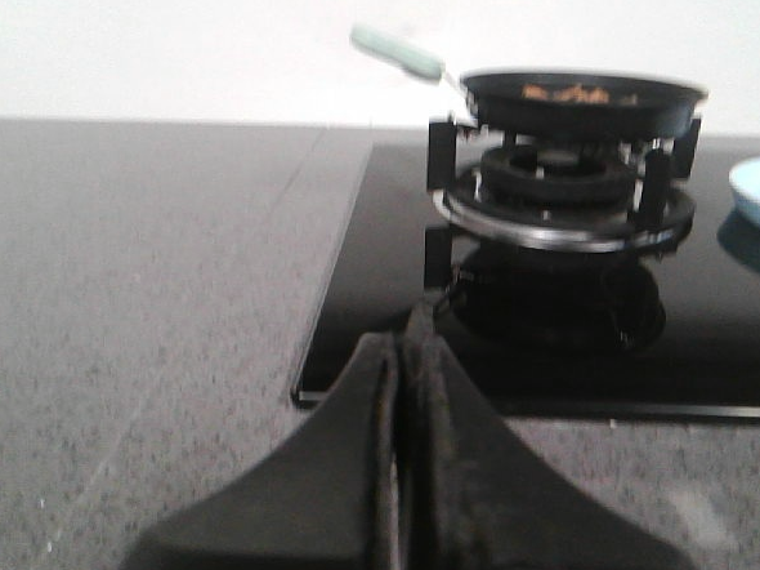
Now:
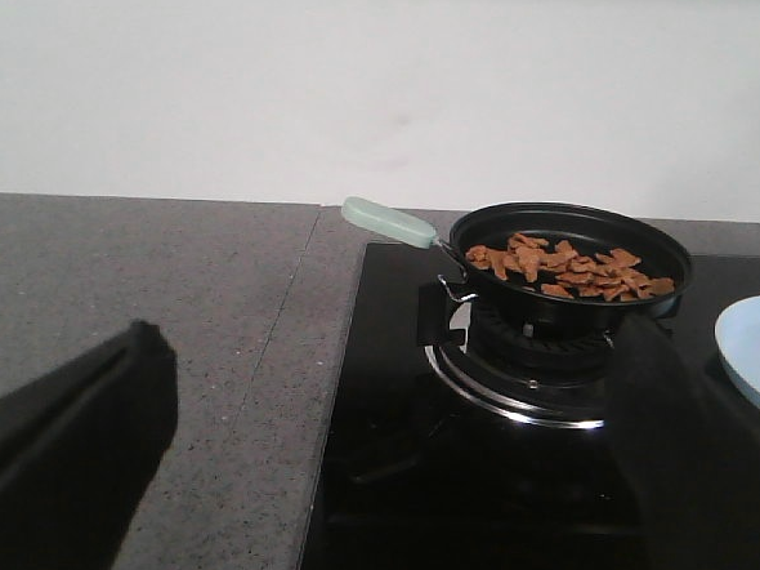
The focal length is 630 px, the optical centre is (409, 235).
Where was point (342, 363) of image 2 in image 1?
[351, 217]
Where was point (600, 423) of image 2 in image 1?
[618, 246]
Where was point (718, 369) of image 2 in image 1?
[736, 217]
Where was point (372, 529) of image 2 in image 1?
[386, 313]
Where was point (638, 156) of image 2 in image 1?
[645, 64]
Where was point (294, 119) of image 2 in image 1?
[298, 31]
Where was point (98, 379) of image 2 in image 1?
on the gripper
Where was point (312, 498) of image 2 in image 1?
[323, 293]
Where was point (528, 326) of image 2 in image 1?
[541, 168]
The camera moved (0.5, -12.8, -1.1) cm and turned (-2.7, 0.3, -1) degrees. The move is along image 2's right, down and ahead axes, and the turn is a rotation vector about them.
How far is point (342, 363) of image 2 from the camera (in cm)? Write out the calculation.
Same point in image 1: (351, 217)
Lens distortion: small
Without the rotation = (351, 217) rotated by (2.7, -0.3, 1) degrees = (348, 186)
Shift in y = 186 − 363 = -177 px
Pixels from centre = 186 − 235 = -49 px
Depth = (focal length × move down − pixels from centre × move ahead) / shift = (630 × (-12.8) − (-49) × (-1.1)) / (-177) = (-8064 − 53.9) / (-177) = -8117.9 / (-177) = 45.9 cm
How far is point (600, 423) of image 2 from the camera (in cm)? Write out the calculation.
Same point in image 1: (618, 246)
Lens distortion: small
Without the rotation = (618, 246) rotated by (2.7, -0.3, 1) degrees = (614, 220)
Shift in y = 220 − 423 = -203 px
Pixels from centre = 220 − 235 = -15 px
Depth = (focal length × move down − pixels from centre × move ahead) / shift = (630 × (-12.8) − (-15) × (-1.1)) / (-203) = (-8064 − 16.5) / (-203) = -8080.5 / (-203) = 39.8 cm
